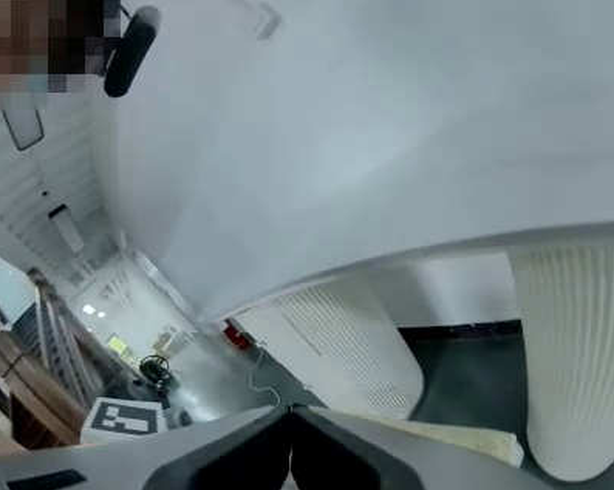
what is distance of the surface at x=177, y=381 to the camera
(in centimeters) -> 256.3 cm
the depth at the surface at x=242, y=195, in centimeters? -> 105.6 cm
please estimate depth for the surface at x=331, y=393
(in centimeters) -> 62.7 cm
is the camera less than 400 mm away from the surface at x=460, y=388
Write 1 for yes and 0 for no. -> 0
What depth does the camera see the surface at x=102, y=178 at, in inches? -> 75.2 in
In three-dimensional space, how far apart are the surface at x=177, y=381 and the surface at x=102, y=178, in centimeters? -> 268.4 cm
